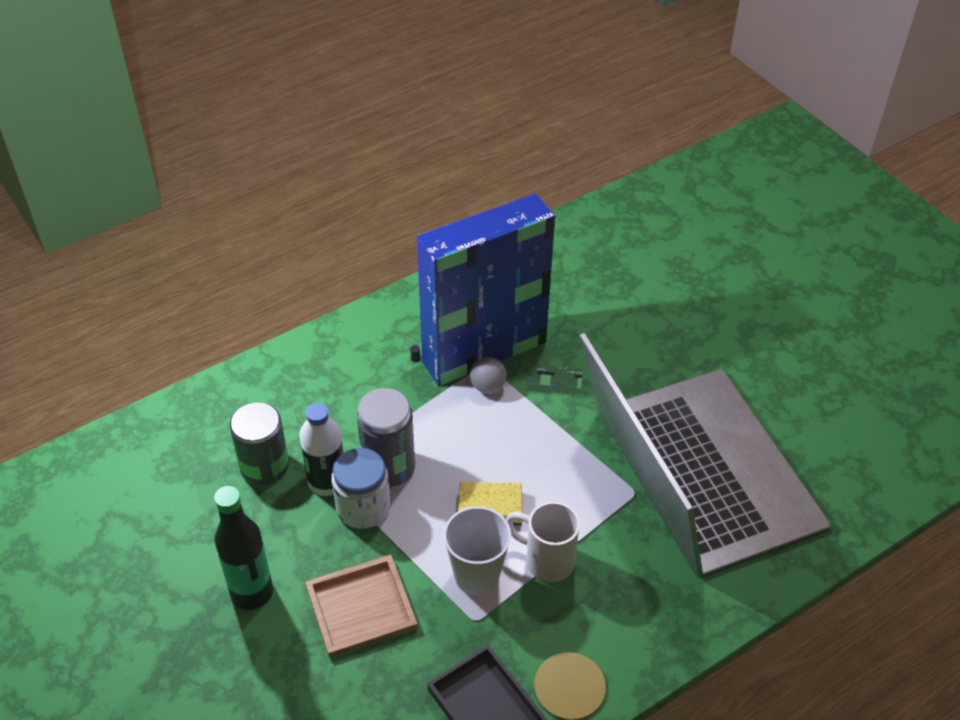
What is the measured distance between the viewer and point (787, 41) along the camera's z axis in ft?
11.673

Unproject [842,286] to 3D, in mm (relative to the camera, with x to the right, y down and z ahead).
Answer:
(618, -125, 2099)

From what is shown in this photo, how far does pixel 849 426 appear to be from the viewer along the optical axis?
1.903 m

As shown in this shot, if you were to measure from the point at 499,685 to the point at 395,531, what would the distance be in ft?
0.915

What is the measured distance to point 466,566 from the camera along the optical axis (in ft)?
5.337

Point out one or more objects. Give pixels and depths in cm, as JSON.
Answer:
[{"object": "card", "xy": [554, 379], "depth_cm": 195.9}, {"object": "sponge", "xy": [492, 497], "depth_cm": 177.9}]

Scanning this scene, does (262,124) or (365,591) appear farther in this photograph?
(262,124)

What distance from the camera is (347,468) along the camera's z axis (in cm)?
171.9

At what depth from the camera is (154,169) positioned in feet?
11.247

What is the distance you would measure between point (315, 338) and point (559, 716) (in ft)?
2.464

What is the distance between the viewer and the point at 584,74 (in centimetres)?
372.6

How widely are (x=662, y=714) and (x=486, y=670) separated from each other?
884 mm

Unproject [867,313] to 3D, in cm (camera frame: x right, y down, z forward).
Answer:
(64.7, -7.8, 205.8)

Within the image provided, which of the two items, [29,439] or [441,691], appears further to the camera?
[29,439]

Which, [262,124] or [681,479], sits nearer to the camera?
[681,479]

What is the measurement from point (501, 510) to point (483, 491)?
4.2 centimetres

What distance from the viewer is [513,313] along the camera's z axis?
75.28 inches

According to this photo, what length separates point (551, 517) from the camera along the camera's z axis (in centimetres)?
171.2
